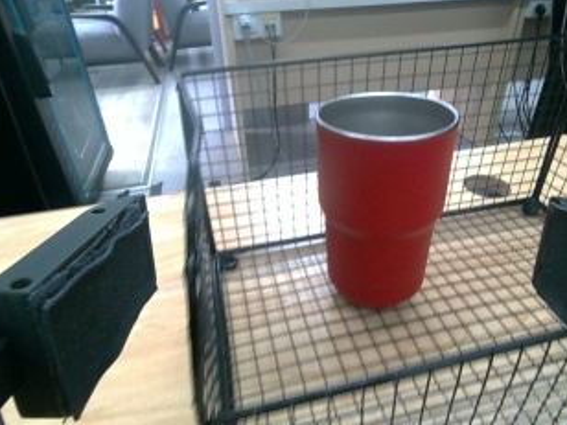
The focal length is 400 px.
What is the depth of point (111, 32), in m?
2.83
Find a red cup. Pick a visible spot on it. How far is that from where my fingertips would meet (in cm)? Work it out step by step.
Where the fingertips would meet: at (336, 230), depth ≈ 11.4 cm
Red cup: at (385, 205), depth ≈ 22.7 cm
Ahead = object depth − fingertip depth = 22.7 − 11.4 = 11.3 cm
Right of the fingertips ≈ 3.8 cm
Down from the fingertips ≈ -0.7 cm
Distance = √(ahead² + right² + down²) = √(11.3² + 3.8² + (-0.7)²) = 11.9 cm
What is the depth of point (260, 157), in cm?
180.0
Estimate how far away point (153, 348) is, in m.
0.28
